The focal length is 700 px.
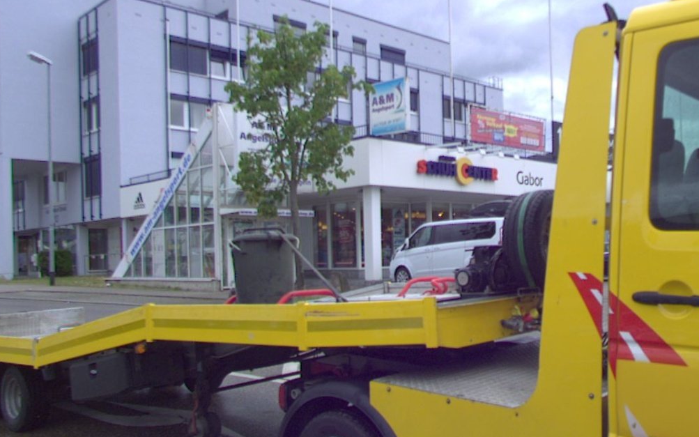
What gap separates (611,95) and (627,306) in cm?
73

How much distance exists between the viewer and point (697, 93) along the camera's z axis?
7.09 ft

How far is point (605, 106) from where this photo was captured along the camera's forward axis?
2.41 metres

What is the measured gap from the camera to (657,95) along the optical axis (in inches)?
90.6

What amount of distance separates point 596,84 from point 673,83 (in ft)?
1.03

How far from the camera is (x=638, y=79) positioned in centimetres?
238

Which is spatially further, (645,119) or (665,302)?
(645,119)

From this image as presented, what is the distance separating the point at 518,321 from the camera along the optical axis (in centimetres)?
347

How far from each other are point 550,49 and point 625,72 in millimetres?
334

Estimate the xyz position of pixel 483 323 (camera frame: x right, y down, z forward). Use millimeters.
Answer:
(706, 531, 3532)

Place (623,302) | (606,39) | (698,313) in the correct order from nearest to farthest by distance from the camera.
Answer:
(698,313)
(623,302)
(606,39)

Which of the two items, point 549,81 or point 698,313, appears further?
point 549,81

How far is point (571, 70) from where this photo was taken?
2559mm

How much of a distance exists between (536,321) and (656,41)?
1.77 metres

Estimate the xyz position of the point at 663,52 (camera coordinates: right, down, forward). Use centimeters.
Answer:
(109, -56, 230)

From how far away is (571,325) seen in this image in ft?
11.7

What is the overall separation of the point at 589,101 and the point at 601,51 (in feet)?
0.61

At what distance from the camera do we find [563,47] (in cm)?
259

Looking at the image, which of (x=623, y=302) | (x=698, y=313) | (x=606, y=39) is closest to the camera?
(x=698, y=313)

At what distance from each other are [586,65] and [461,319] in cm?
141

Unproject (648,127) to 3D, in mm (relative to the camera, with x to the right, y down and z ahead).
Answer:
(1033, -303, 2289)

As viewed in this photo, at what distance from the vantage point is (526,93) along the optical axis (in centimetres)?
249
